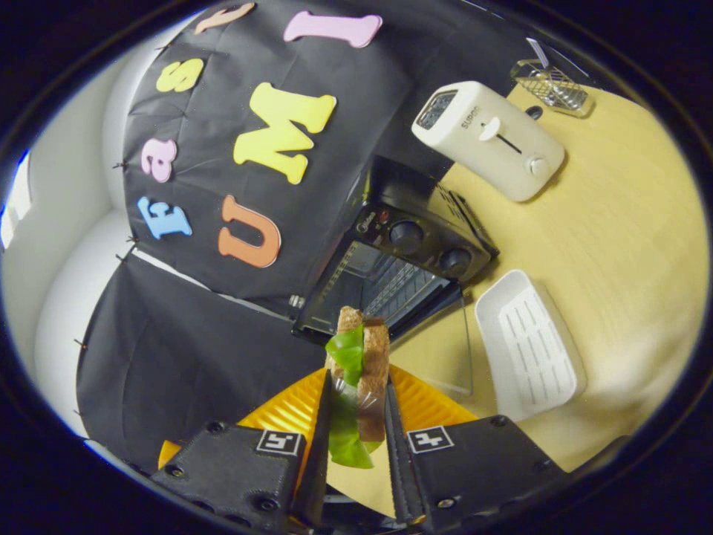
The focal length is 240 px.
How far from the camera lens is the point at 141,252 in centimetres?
91.8

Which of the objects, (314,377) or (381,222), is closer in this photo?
(314,377)

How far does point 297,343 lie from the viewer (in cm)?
116.4

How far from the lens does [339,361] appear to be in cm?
11.7

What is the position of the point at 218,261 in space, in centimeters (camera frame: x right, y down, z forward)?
(-61.6, -3.1, 95.0)

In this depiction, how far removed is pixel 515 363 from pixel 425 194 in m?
0.260

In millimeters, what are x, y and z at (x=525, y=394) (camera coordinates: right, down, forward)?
(159, 131, 148)

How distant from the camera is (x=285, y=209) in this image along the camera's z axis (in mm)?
801

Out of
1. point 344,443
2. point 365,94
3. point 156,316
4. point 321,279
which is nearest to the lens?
point 344,443

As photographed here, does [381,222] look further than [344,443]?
Yes

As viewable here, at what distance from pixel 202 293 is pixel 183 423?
844mm

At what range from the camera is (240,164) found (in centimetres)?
69.6

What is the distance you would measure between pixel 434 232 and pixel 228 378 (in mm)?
1290

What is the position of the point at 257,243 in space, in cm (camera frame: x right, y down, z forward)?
(-39.5, -11.1, 89.7)

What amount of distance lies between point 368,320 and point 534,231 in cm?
24.4

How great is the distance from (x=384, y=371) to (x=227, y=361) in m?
1.306

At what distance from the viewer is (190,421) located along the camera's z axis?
0.753 meters

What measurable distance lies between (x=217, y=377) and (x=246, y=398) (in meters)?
0.206

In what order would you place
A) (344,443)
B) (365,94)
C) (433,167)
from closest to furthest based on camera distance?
(344,443) < (365,94) < (433,167)

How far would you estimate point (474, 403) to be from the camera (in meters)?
0.201

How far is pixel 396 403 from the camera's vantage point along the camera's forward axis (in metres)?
0.093

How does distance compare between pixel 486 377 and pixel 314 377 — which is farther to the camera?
pixel 486 377

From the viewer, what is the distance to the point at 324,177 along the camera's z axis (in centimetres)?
71.6
